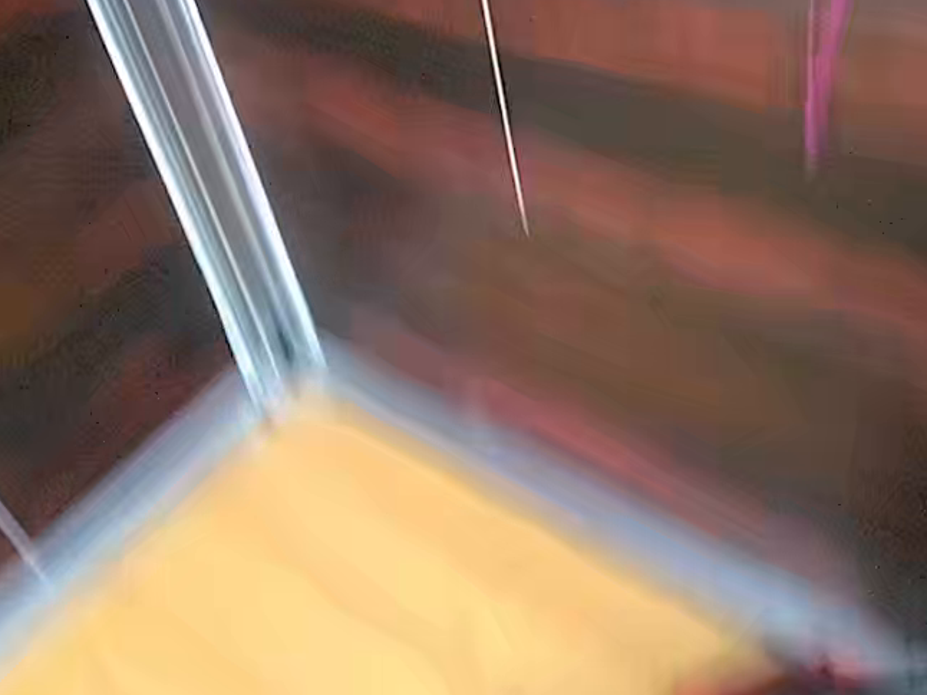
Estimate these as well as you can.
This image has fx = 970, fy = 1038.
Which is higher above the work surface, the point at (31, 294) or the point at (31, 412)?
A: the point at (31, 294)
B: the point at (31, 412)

A

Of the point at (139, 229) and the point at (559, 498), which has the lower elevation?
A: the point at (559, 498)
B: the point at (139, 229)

A

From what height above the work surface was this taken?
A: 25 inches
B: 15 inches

B

